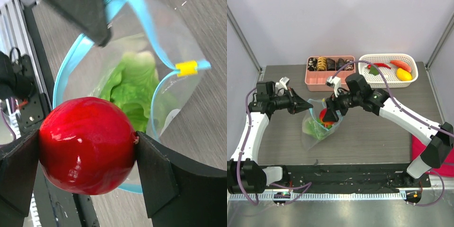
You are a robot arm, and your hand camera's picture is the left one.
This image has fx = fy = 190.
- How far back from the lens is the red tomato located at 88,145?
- 11.2 centimeters.
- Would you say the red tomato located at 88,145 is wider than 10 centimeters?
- No.
